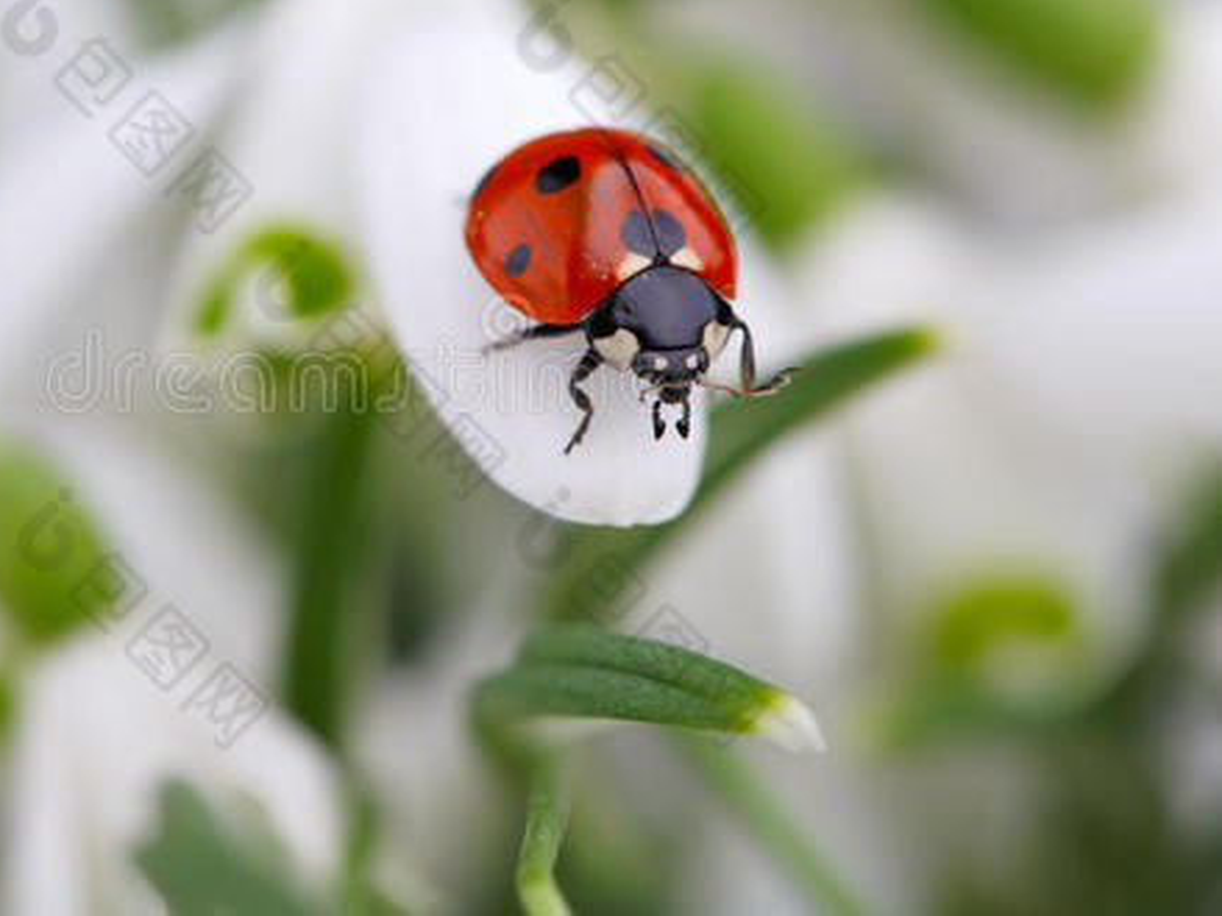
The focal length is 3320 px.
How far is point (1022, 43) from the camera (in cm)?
10.2
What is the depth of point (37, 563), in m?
0.081
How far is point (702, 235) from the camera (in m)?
0.071
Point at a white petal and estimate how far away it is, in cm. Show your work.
Position in the image: (446, 296)
Edge pixels: (407, 34), (585, 519)
Span in the image = sqrt((585 - 407)^2 + (519 - 34)^2) = 517 px
True span ≈ 1.1 cm
Distance from the camera = focal length * true span / span in the image = 3320 * 1.1 / 517 = 7.1 cm
